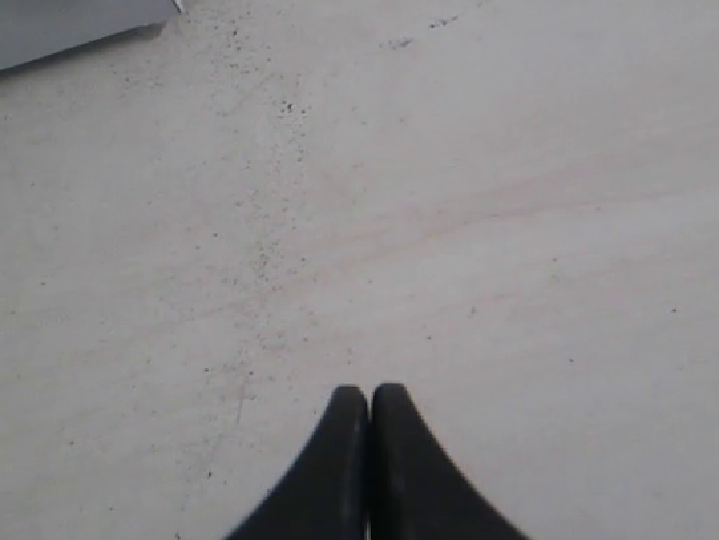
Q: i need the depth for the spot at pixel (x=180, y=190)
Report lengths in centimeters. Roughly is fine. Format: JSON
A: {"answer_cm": 22}
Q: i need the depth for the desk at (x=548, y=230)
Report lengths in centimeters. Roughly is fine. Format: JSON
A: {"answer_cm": 19}
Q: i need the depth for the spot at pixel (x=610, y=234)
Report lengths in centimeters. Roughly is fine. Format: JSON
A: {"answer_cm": 19}
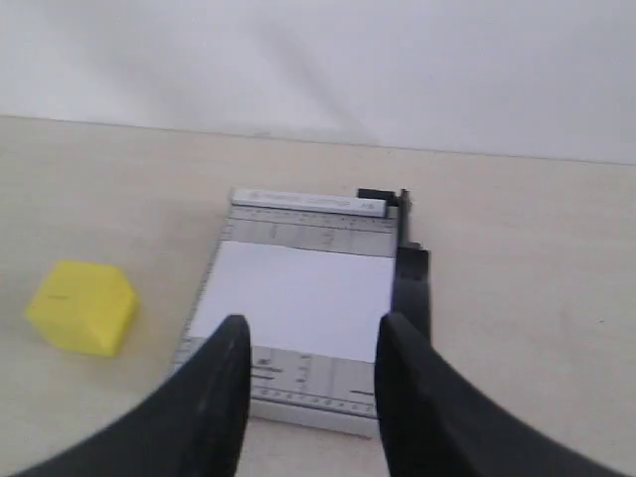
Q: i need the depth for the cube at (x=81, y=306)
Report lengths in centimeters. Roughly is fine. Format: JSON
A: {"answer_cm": 43}
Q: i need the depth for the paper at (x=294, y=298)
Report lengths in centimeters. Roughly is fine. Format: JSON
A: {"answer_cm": 44}
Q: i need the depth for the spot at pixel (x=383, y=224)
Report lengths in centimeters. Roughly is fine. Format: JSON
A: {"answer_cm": 49}
